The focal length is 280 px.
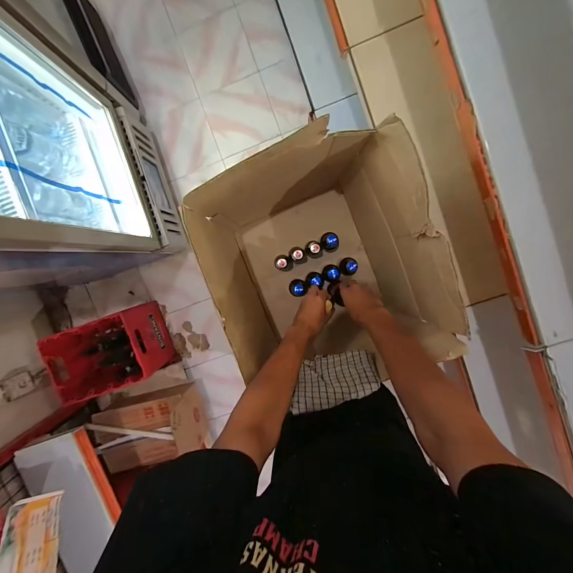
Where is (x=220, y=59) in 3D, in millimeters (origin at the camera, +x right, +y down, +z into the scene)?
(-305, -1025, 1246)

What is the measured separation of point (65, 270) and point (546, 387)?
1.798 m

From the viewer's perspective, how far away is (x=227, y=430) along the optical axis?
0.359 metres

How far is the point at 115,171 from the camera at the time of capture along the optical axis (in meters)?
0.964

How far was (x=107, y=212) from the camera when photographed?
990 mm

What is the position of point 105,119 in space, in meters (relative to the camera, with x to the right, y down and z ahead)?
(-0.631, -0.577, 0.925)

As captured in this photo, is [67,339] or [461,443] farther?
[67,339]

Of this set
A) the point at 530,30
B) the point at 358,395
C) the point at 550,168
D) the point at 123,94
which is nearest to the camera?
the point at 358,395

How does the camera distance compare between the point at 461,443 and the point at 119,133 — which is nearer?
the point at 461,443

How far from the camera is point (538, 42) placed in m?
0.572

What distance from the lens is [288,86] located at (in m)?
1.221

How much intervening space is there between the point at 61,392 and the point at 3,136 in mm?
1013

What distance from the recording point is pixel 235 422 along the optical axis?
366mm

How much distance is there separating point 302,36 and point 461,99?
2.950 feet

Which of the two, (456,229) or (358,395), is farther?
(456,229)

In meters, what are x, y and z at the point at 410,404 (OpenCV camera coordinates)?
(0.168, 0.163, 0.401)

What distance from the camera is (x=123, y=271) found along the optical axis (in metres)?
1.299

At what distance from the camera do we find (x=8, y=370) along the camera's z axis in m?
1.034

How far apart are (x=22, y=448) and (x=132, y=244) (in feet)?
2.663

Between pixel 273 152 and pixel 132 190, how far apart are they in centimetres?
75.3

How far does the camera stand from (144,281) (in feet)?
4.449

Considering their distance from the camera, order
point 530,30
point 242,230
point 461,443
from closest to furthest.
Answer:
1. point 461,443
2. point 530,30
3. point 242,230

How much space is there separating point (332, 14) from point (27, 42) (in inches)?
32.97
